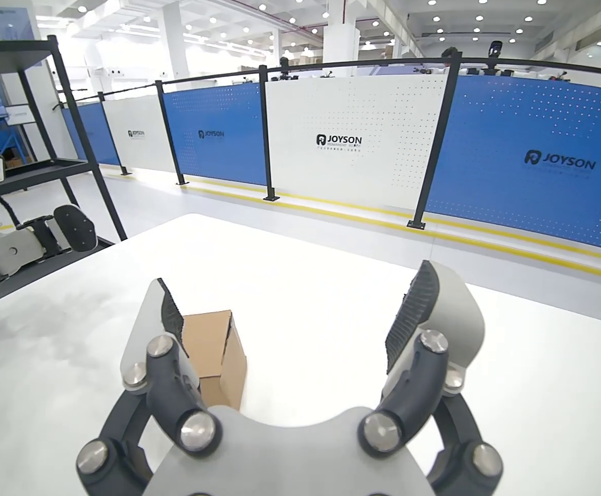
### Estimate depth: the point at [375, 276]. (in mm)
Around 466 mm.

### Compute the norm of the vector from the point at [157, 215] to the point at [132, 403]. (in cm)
Approximately 248 cm.

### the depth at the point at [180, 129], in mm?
2525 mm, roughly.

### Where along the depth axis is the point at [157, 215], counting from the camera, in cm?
220 cm, roughly.

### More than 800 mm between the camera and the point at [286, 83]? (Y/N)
Y

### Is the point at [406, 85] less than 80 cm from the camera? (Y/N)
N

